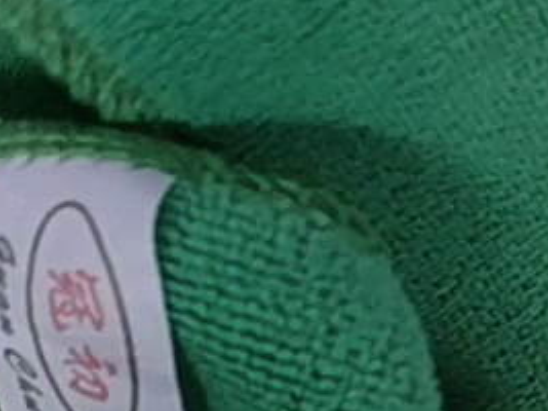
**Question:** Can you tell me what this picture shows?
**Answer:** It is a close-up of green woven fabric with a stitched, curled edge and a white label bearing red characters inside an oval outline.

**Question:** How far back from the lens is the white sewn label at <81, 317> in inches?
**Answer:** 2.5

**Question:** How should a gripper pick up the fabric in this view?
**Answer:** Pinch it gently by the edge

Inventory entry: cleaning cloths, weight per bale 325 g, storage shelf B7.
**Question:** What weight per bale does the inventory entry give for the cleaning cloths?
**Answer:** The entry gives a weight of 325 g per bale.

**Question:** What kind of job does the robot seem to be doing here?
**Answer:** Probably handling or folding cloth

